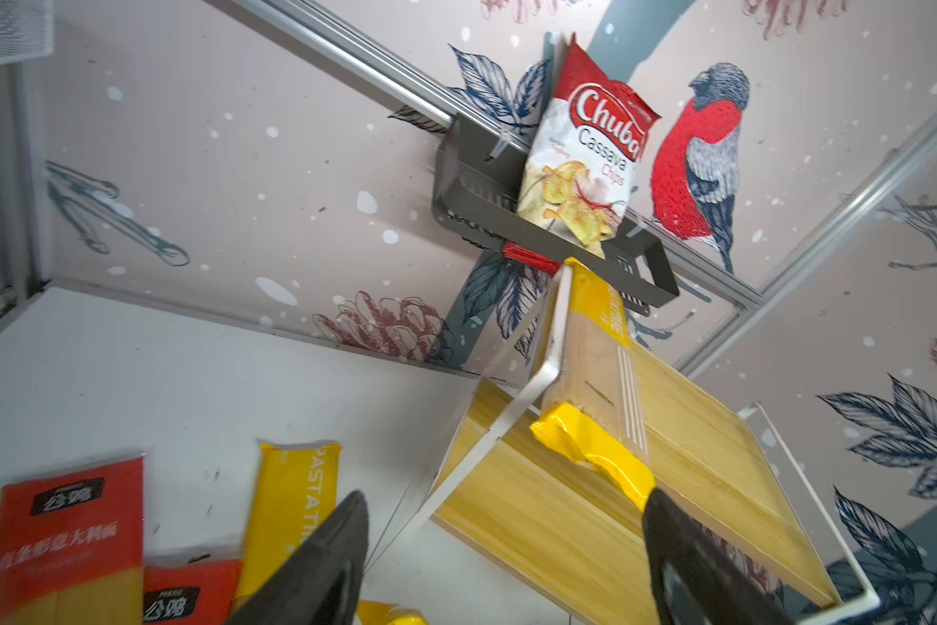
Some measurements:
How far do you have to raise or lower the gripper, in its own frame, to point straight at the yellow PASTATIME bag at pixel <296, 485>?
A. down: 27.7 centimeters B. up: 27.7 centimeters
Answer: A
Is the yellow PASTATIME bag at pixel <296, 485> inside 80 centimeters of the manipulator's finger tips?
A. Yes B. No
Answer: A
